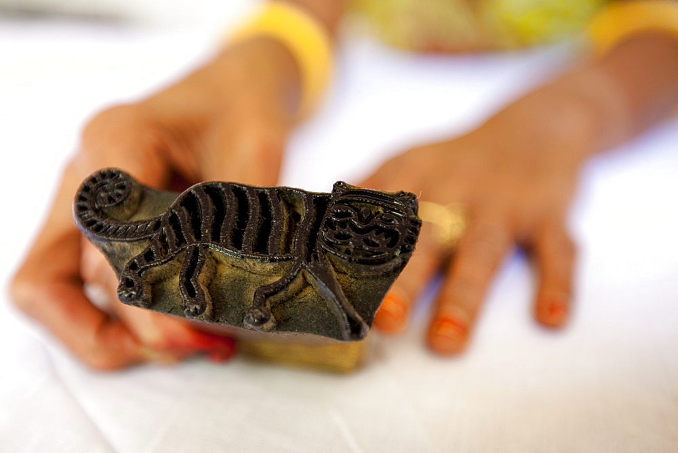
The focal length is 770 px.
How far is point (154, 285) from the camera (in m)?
0.229
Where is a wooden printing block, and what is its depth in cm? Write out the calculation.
Position in the image: (255, 255)
Edge pixels: (78, 226), (396, 274)
Apparent span = sqrt((396 - 78)^2 + (274 - 226)^2) = 322 px
Physical span ≈ 9.5 cm
Depth = focal length * physical span / apparent span = 770 * 9.5 / 322 = 22.7 cm
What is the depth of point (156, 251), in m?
0.228
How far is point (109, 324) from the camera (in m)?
0.299
